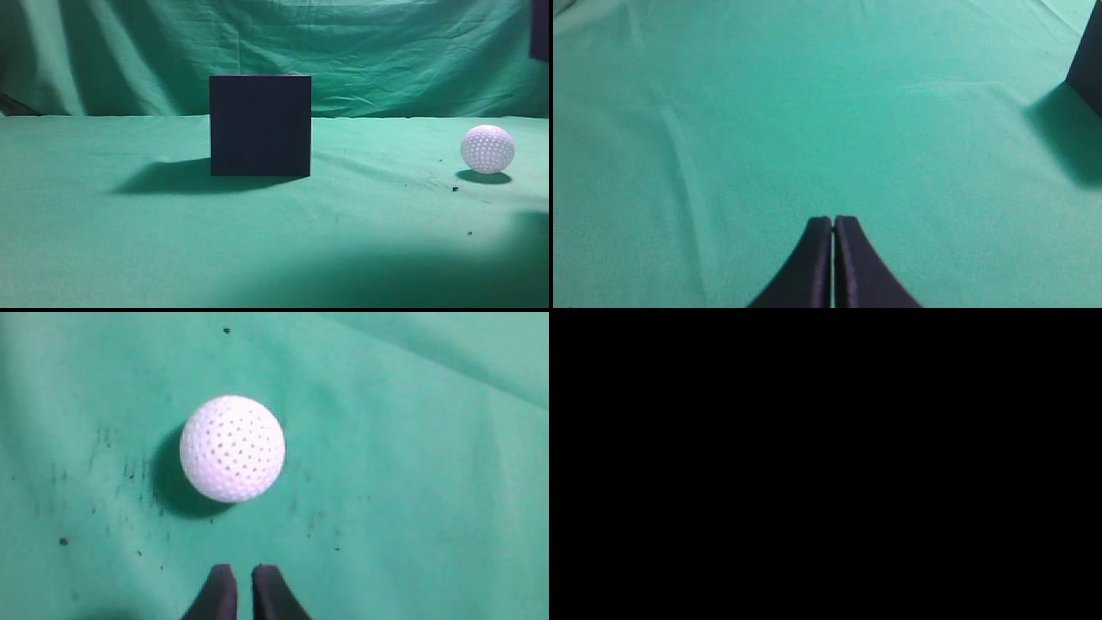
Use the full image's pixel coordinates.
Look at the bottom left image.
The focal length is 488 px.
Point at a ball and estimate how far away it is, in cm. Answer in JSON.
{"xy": [233, 448], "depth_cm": 17.5}
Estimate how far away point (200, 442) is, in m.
0.177
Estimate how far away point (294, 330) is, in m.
0.210
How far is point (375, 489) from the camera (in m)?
0.213
